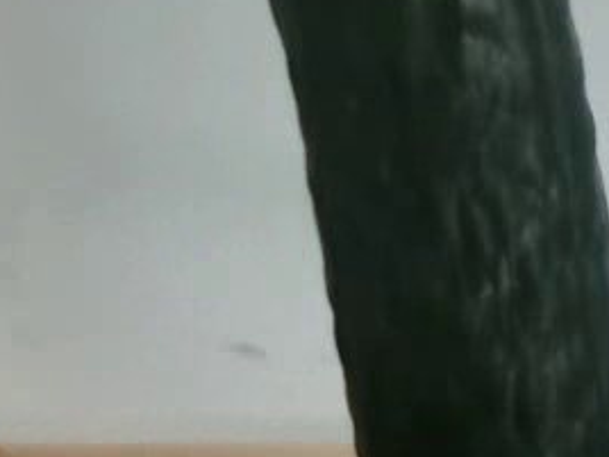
Find the distance between pixel 146,328 and the camera. Report lengths in m. Leave out the unit.
0.441

Find the distance between pixel 512,128 and the camera. Report lengths in m. Leave out the unit.
0.147

Find the distance between pixel 596,19 and the camera. Report lengths in m. Leave out the unit.
0.478

Find the distance between pixel 210,123 and the camera. Report lengths in m. Leave out the unit.
0.469

Find the distance between pixel 171,367 and the camera. Report lengths in m. Leave out the unit.
0.435

Find the distance between pixel 510,12 and the camera. Report lengths in m. Leave out the unit.
0.146

Tell me the distance from the camera to pixel 321,330. Report lengths in m. Leave out the unit.
0.438

